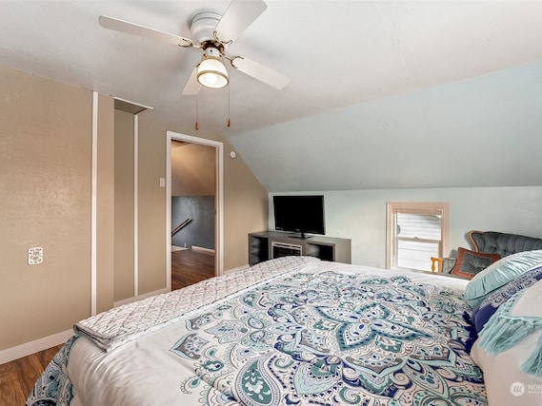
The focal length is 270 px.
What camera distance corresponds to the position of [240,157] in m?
4.53

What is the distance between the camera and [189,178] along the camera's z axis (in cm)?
585

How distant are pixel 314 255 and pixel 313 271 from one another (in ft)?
6.59

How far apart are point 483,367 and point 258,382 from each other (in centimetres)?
72

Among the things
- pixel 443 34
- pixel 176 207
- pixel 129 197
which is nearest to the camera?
pixel 443 34

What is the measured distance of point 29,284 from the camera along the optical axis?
221cm

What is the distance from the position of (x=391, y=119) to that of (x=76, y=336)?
9.96 ft

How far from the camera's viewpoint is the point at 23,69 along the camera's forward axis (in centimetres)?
215

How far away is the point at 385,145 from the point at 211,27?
2334mm

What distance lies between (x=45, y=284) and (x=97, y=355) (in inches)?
66.4

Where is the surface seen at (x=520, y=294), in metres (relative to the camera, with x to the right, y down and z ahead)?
(0.95, 0.35, 1.00)

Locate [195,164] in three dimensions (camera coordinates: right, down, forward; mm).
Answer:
(-1481, -754, 5352)

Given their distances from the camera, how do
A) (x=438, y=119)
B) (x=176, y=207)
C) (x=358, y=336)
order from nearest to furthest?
(x=358, y=336) → (x=438, y=119) → (x=176, y=207)

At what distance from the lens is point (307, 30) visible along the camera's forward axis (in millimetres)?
1604

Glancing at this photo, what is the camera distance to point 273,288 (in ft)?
5.68

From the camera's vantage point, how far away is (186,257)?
5.75 m

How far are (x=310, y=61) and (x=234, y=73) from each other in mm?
621

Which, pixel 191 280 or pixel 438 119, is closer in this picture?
pixel 438 119

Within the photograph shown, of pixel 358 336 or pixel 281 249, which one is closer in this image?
pixel 358 336

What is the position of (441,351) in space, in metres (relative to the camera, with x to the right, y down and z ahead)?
(0.66, 0.57, 1.02)

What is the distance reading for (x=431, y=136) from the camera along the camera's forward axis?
277cm

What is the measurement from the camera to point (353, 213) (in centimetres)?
407

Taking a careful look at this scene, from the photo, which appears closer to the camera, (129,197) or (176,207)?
(129,197)
